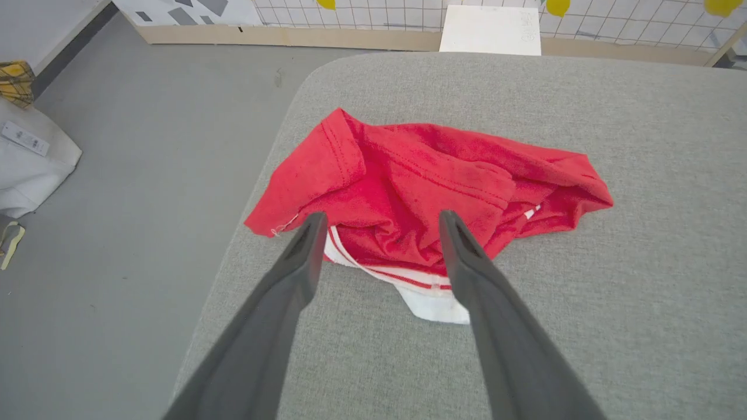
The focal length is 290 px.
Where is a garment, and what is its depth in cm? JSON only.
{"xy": [421, 186], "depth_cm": 18.2}
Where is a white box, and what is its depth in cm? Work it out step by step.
Pixel: (489, 29)
Edge pixels: (443, 28), (539, 32)
Apparent size = sqrt((539 - 443)^2 + (32 - 28)^2) = 96 px
True size ≈ 21.6 cm
Depth = focal length * true size / apparent size = 290 * 21.6 / 96 = 65.2 cm
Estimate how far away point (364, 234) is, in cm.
19.3
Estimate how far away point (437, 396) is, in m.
0.177
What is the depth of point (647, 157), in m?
0.222
